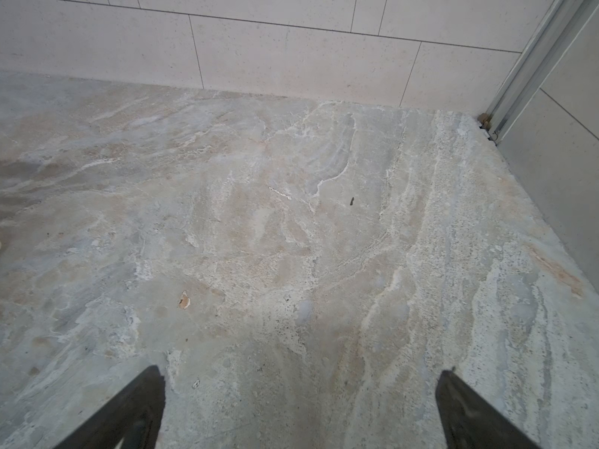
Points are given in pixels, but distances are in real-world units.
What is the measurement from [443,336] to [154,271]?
0.721 ft

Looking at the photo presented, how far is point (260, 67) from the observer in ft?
1.230

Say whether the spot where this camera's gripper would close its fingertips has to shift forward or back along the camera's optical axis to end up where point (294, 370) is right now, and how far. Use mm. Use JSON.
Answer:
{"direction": "forward", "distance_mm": 65}

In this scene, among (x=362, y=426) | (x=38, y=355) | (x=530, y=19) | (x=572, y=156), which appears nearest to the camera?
(x=362, y=426)

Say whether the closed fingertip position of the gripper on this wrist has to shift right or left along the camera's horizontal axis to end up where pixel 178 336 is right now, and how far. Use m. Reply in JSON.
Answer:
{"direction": "left", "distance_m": 0.086}

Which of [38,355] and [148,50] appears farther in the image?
[148,50]

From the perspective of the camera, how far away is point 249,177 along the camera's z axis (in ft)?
0.877

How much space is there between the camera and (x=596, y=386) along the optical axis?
6.11 inches

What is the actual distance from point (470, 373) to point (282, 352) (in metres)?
0.125

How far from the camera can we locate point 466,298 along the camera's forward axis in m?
0.190

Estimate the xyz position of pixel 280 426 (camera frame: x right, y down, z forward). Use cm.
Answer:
(-1.1, 10.8, 14.1)

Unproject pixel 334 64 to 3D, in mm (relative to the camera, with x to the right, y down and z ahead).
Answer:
(52, -213, 365)

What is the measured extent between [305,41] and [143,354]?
0.375 metres

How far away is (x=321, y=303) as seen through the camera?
18.6 centimetres

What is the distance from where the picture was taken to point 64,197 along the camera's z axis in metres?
0.242

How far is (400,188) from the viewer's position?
26.3 cm

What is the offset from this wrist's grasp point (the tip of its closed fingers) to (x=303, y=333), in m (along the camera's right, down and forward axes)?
(-0.002, 0.017, 0.079)

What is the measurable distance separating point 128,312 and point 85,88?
1.143 ft

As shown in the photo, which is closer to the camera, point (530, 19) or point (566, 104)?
point (566, 104)

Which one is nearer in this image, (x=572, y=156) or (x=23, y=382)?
(x=23, y=382)

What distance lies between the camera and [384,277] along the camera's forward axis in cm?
20.0

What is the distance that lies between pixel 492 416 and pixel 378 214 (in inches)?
7.20

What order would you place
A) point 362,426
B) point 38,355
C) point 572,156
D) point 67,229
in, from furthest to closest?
point 572,156 > point 67,229 > point 38,355 > point 362,426

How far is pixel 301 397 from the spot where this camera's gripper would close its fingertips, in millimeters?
72

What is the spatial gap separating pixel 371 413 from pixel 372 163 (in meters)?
0.227

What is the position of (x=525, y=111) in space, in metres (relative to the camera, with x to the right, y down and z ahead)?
(0.318, -0.148, 0.341)

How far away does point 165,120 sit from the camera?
1.076 ft
